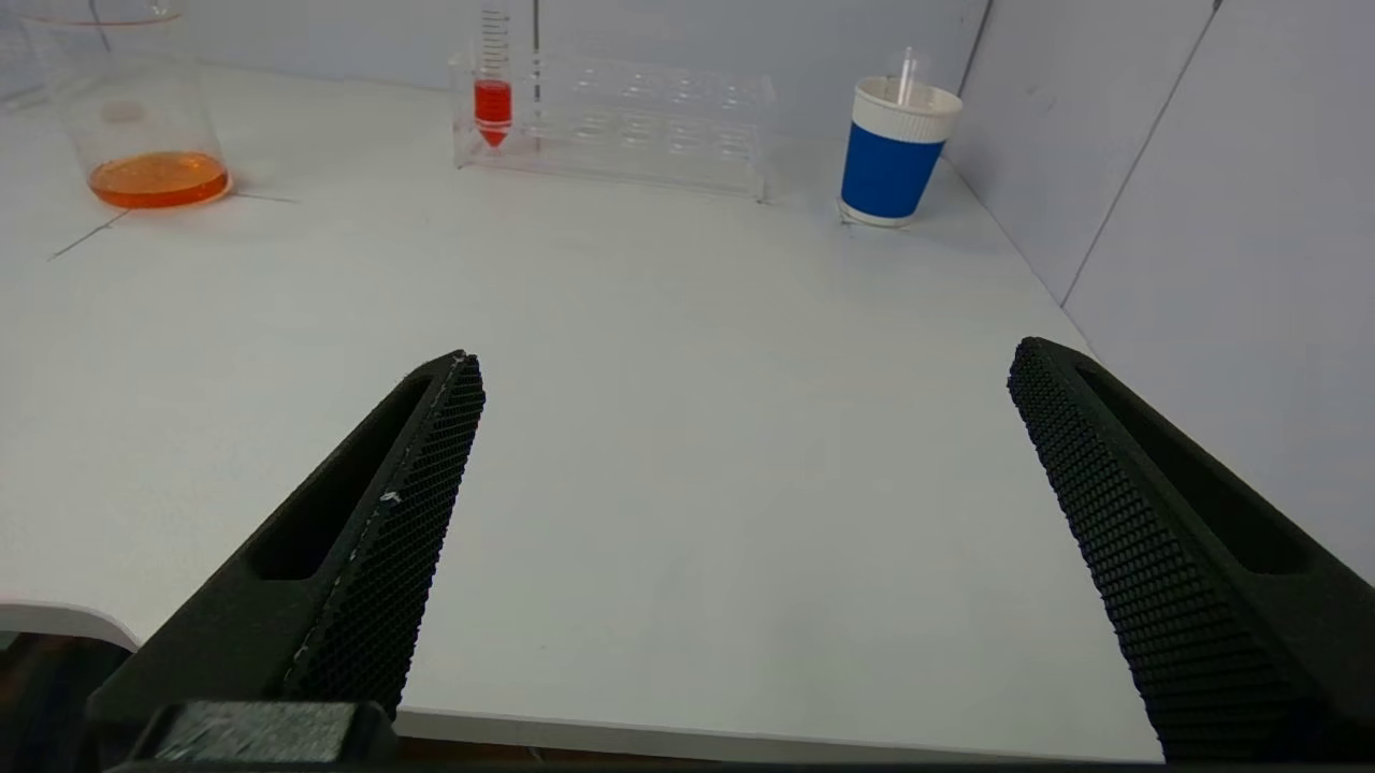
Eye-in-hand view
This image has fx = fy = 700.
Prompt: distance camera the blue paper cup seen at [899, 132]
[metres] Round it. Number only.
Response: 0.48

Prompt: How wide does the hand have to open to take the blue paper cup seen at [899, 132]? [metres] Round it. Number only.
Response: 0.06

